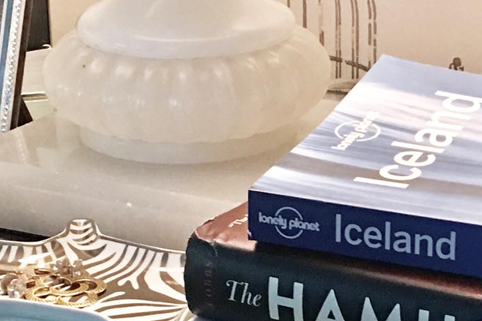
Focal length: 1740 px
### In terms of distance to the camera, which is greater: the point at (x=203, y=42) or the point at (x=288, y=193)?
point at (x=203, y=42)

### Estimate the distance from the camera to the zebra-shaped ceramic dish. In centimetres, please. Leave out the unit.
77.5

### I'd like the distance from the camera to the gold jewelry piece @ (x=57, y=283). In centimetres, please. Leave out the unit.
74.4

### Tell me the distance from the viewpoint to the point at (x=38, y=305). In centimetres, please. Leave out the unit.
71.5

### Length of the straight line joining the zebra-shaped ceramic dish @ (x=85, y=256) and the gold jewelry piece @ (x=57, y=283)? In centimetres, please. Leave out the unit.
3.3

